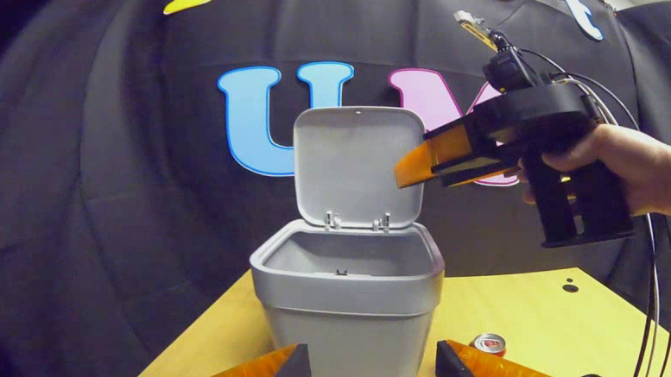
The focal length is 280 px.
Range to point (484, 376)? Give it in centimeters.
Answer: about 7.7 centimetres
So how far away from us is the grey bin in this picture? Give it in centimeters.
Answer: about 24.3 centimetres
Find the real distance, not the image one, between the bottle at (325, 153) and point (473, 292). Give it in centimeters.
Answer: I can't spot any bottle.
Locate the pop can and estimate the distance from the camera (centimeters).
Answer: (490, 342), 35.5 centimetres
